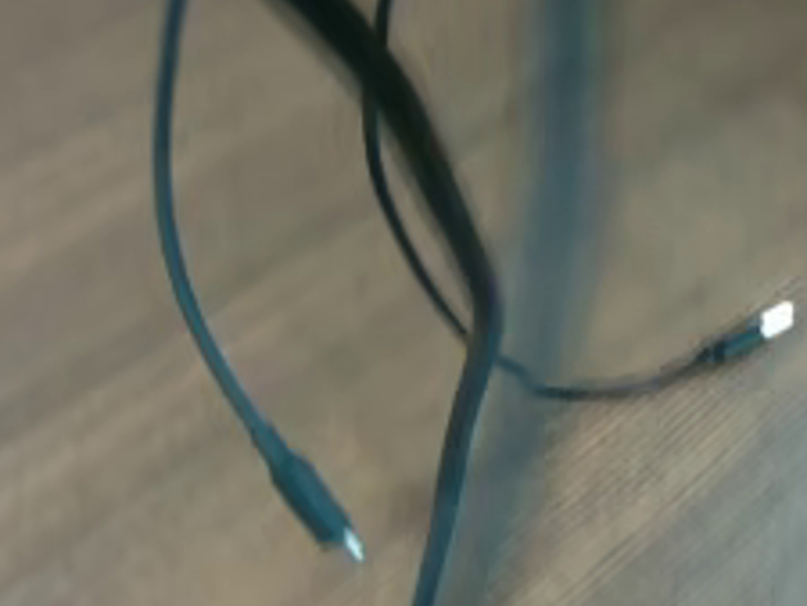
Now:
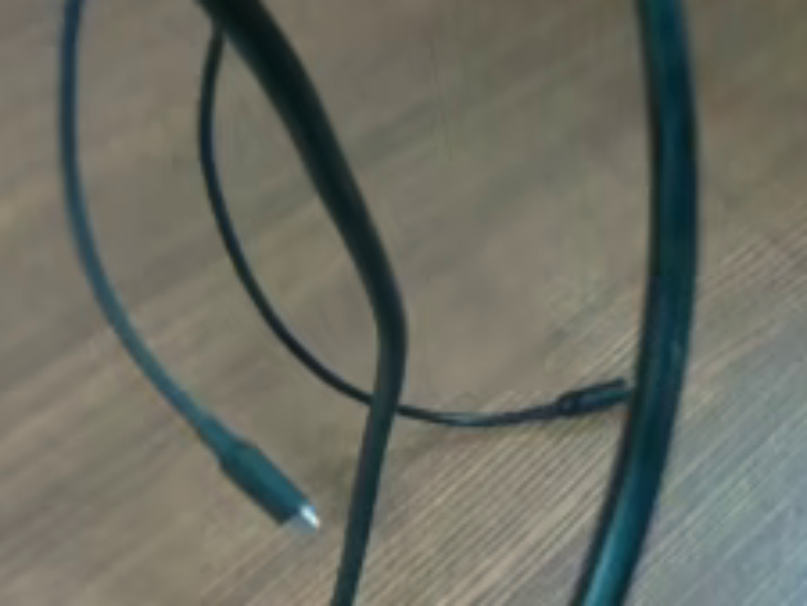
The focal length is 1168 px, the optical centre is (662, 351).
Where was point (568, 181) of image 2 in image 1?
[710, 140]
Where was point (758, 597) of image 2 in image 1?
out of view
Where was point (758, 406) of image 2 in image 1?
out of view
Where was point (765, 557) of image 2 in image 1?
out of view
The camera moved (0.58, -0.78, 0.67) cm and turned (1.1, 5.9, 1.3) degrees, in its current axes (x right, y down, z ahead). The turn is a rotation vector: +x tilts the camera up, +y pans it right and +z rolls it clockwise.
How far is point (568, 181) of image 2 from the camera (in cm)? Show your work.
In image 1: (710, 140)
Lens distortion: small
Without the rotation = (710, 140) rotated by (-1.1, -5.9, -1.3) degrees = (585, 163)
Shift in y = 163 − 181 = -18 px
Pixels from centre = 163 − 351 = -188 px
Depth = (focal length × move down − pixels from centre × move ahead) / shift = (1168 × (-0.78) − (-188) × 0.67) / (-18) = (-911.04 − (-125.96)) / (-18) = -785.08 / (-18) = 43.6 cm
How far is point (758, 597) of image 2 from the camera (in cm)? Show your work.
In image 1: out of view, so can't triangulate
Estimated depth ≈ 35.7 cm
